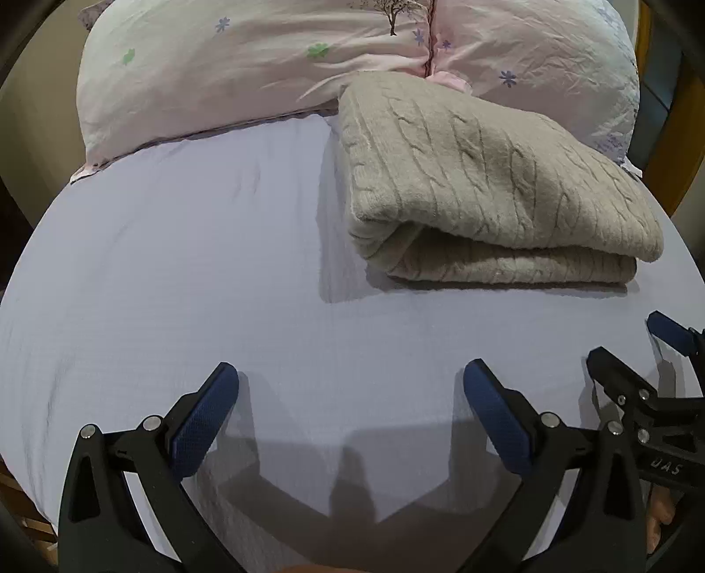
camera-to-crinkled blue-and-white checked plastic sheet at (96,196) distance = Not found
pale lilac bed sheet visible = Yes
